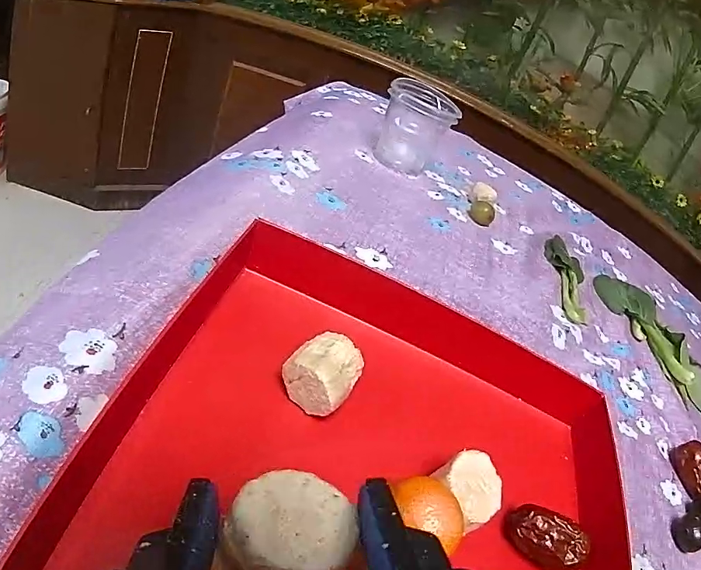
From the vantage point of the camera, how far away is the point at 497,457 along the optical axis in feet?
0.755

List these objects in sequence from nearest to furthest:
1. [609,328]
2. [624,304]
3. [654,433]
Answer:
[654,433] < [609,328] < [624,304]

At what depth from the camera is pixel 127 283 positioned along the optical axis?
8.29 inches

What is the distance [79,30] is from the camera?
1.077 meters

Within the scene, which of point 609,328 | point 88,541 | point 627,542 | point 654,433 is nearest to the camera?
point 88,541

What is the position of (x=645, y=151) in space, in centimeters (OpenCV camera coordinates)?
(94.6, -46.2, 128.0)

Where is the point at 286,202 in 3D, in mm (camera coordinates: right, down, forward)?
(-44, -60, 337)

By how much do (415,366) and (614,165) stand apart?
4.510 feet

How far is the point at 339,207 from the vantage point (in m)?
0.368

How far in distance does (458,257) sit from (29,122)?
4.995 feet

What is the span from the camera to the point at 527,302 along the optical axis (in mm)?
379

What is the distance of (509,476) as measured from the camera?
224mm

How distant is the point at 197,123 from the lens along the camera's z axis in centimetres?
138.2

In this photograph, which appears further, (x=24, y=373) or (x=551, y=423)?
(x=551, y=423)

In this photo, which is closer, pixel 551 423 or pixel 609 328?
pixel 551 423

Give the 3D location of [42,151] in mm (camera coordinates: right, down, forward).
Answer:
(-995, -495, 1312)

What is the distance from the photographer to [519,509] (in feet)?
0.635

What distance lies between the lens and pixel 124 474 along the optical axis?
14.7 cm

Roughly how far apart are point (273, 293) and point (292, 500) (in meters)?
0.160

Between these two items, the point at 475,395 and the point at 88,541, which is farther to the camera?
the point at 475,395

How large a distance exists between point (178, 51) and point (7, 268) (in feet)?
2.632

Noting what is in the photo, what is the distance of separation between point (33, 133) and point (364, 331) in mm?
1555

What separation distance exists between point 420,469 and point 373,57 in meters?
1.228
